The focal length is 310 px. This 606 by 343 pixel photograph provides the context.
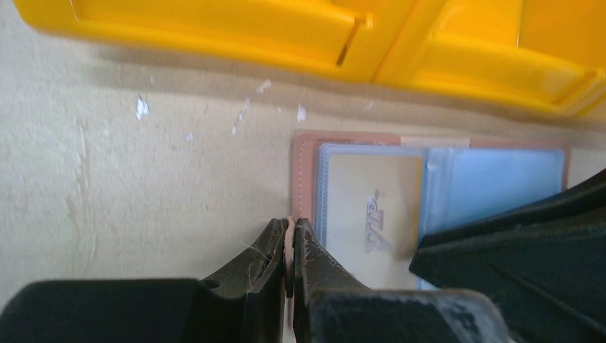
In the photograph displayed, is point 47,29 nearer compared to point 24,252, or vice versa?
point 47,29

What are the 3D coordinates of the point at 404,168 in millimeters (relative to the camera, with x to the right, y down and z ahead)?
(56, -2, 168)

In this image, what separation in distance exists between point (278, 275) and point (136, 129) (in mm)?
91

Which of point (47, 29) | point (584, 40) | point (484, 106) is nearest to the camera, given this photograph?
point (47, 29)

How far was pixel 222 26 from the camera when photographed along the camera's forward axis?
10.9 centimetres

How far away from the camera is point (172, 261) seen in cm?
14.0

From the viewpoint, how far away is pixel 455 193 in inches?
6.89

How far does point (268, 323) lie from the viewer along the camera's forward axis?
6.7 centimetres

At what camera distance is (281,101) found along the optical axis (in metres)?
0.149

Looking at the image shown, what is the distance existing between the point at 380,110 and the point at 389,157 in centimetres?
2.6

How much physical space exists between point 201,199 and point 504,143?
18.1 centimetres

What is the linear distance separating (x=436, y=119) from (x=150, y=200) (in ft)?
0.506

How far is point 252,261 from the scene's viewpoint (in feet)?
0.293

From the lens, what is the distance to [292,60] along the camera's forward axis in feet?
0.384

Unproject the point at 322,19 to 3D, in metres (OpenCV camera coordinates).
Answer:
(0.007, -0.054, 0.109)

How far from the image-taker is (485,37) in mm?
178

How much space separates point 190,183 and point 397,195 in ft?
0.347

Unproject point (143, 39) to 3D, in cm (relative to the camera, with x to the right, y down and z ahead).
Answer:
(-5.4, -4.5, 10.5)

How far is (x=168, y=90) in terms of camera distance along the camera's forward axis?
135 millimetres

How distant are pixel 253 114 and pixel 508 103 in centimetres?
12.4

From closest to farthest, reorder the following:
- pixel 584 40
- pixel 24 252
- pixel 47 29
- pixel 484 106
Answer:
1. pixel 47 29
2. pixel 24 252
3. pixel 584 40
4. pixel 484 106

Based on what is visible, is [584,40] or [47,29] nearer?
[47,29]

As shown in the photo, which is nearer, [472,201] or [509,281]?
[509,281]
